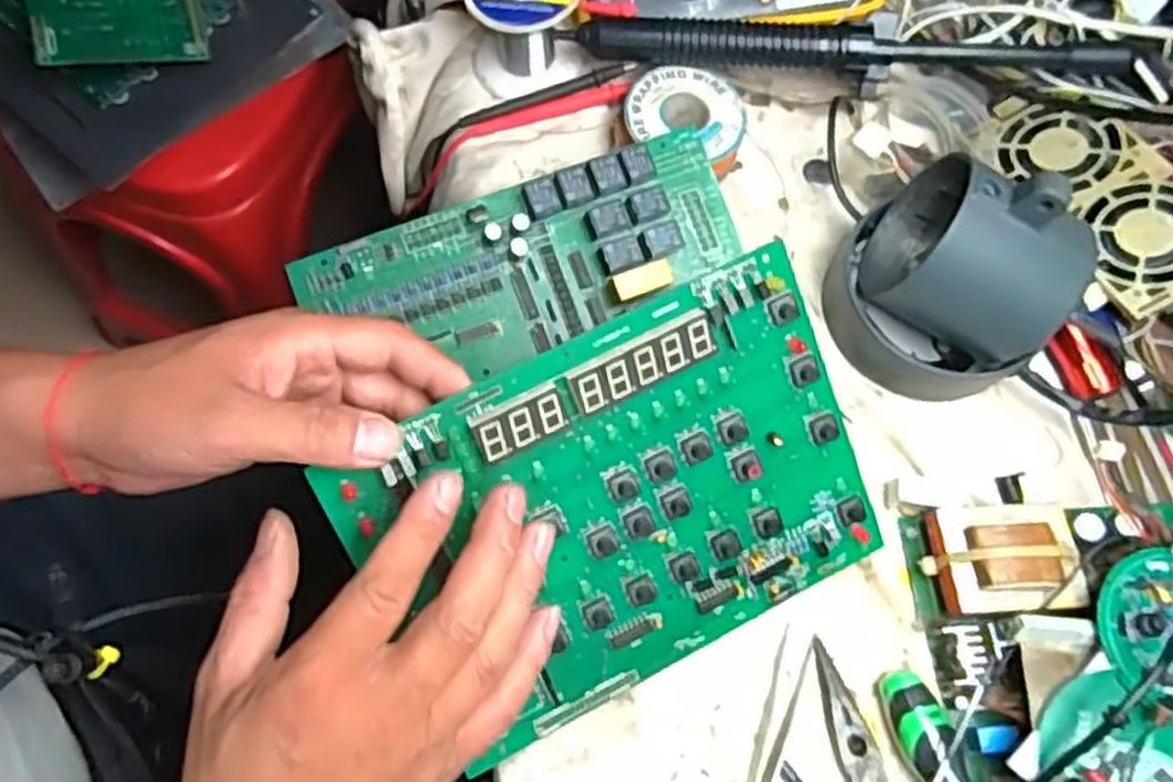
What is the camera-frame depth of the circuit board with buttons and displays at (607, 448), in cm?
37.1
